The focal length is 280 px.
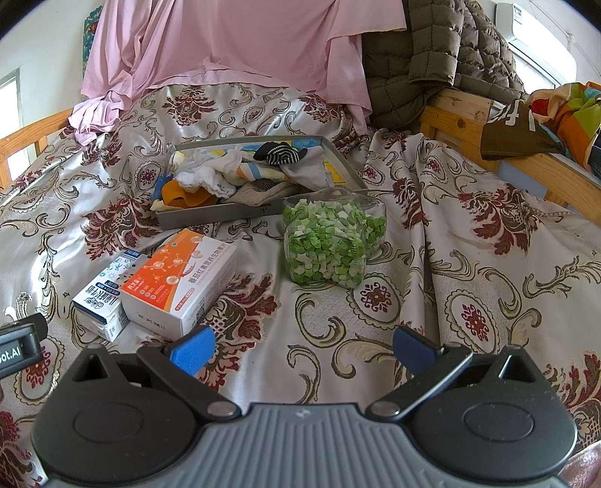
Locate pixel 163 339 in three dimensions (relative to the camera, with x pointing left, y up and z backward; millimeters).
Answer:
(138, -76, -244)

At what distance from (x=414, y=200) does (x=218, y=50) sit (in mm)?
917

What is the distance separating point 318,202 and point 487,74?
0.76 metres

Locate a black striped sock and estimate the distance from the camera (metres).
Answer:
(280, 154), 0.397 metres

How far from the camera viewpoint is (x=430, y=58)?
1.709 ft

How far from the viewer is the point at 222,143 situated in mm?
577

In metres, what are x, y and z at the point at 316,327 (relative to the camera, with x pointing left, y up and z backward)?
(-0.013, -0.068, -0.284)

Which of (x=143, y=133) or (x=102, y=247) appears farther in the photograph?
(x=143, y=133)

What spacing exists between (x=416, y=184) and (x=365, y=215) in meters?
0.23

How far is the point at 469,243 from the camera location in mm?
331

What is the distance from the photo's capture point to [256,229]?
426 millimetres

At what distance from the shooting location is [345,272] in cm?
32.7

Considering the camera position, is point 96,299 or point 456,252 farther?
point 456,252

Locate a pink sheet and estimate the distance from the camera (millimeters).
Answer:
(233, 45), 793 millimeters

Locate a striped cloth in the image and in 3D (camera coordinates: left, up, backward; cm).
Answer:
[259, 171], at (6.6, 13.6, -40.1)

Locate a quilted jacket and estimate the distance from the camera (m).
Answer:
[443, 49], 0.495 m

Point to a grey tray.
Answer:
(188, 220)

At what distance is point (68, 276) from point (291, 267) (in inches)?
11.65

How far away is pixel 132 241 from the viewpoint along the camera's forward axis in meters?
0.36

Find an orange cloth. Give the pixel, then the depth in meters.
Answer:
[184,197], 0.404 meters

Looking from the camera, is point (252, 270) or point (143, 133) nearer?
point (252, 270)

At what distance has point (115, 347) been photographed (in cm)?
22.4

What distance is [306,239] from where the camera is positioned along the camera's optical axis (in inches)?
12.85
